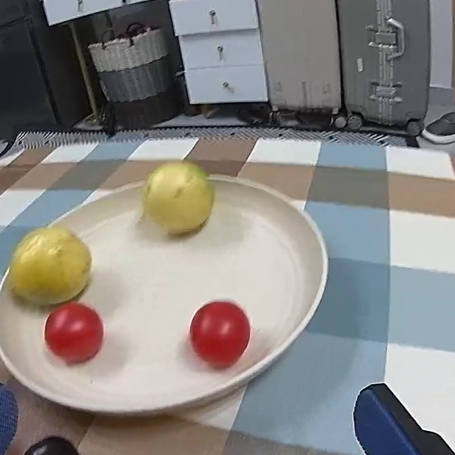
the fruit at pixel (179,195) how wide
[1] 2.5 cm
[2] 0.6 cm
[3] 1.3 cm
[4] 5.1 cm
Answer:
4
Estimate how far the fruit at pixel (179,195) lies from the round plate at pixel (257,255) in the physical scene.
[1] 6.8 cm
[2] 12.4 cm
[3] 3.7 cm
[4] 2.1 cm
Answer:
1
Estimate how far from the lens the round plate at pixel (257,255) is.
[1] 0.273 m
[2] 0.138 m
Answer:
1
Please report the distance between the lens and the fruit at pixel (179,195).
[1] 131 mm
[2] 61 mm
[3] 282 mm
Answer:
3
